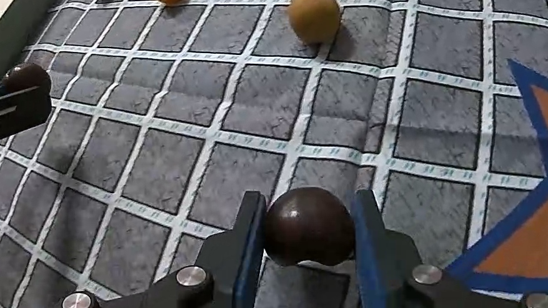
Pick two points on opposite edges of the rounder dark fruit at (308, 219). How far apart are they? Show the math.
Physical size ~ 2.2 cm
Edge pixels: (308, 187), (308, 260)
Apparent size = 260 - 187 = 73 px
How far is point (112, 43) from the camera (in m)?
0.23
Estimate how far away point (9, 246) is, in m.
0.16
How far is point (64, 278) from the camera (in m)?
0.14
